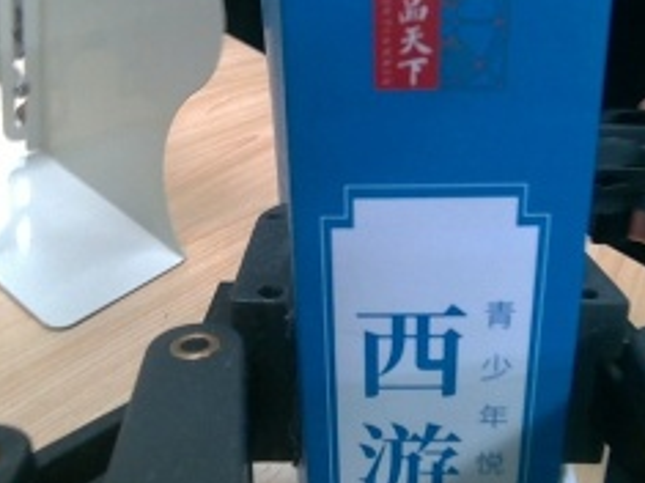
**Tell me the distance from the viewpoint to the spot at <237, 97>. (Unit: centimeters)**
About 53 cm

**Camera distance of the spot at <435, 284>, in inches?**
About 3 in

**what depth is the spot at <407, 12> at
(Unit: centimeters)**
About 6 cm

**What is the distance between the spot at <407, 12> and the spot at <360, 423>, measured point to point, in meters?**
About 0.05 m

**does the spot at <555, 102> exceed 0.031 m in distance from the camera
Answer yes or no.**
Yes

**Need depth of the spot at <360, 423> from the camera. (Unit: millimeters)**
About 75 mm

